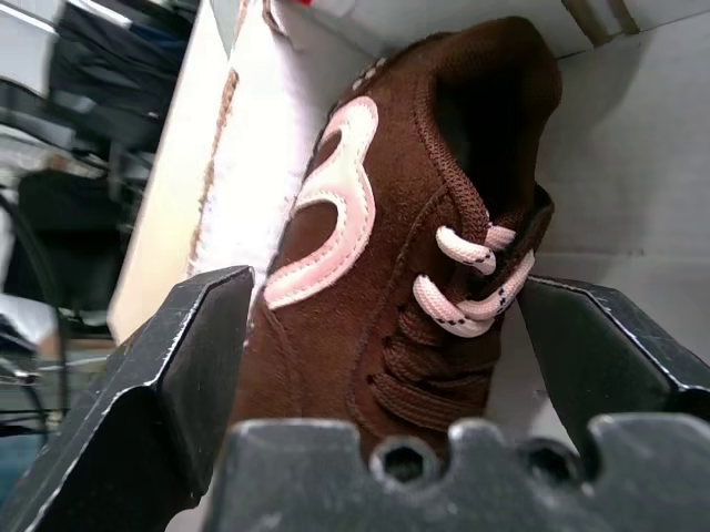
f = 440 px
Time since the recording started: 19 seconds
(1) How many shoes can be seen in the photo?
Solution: One
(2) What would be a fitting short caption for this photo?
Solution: Gripper reaching for a shoe
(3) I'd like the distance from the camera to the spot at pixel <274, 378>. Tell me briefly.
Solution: The camera is 11.1 cm from the spot at pixel <274, 378>.
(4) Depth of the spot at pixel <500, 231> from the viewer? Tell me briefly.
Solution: Somewhere near 9.4 cm.
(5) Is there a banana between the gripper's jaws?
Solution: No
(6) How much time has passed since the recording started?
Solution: 19 seconds have passed since the recording started.
